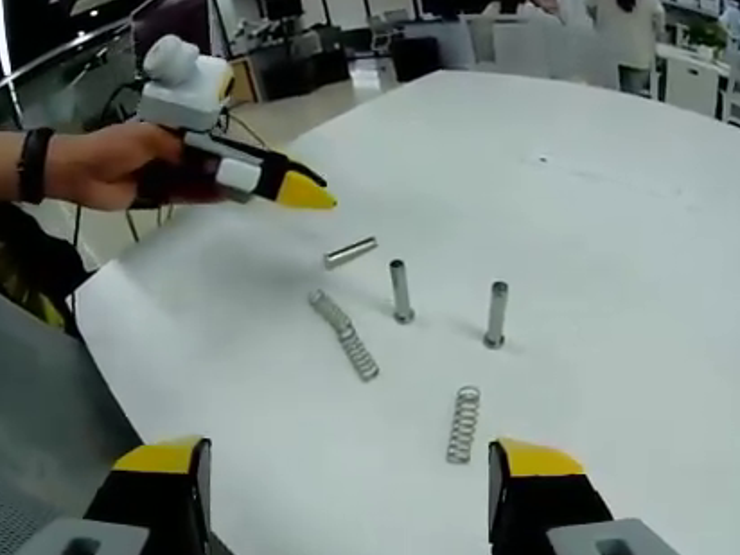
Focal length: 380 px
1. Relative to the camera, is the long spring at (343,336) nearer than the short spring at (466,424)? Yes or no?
No.
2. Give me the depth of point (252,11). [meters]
Around 4.731 meters.
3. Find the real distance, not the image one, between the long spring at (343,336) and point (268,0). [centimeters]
My estimate is 527.4 centimeters.
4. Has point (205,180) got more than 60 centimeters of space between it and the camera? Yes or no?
No.
